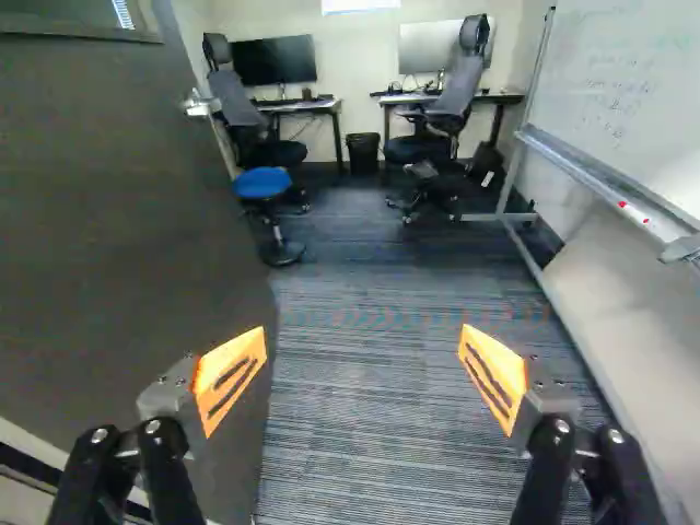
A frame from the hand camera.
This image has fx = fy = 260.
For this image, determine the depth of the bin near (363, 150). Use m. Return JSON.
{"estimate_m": 2.810}

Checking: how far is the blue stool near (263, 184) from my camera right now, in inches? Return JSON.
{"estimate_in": 56.8}

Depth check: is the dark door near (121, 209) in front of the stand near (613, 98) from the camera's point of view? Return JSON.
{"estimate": true}

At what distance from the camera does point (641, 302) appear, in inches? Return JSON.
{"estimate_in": 35.8}

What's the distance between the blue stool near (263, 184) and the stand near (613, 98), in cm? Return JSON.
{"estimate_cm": 154.2}

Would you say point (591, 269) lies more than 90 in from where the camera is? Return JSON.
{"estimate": false}

